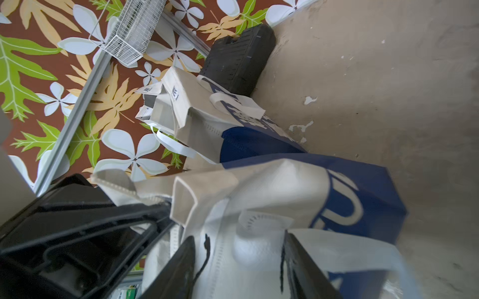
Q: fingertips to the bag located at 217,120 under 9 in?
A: yes
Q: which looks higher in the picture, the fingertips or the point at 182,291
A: the fingertips
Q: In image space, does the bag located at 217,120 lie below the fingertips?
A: no
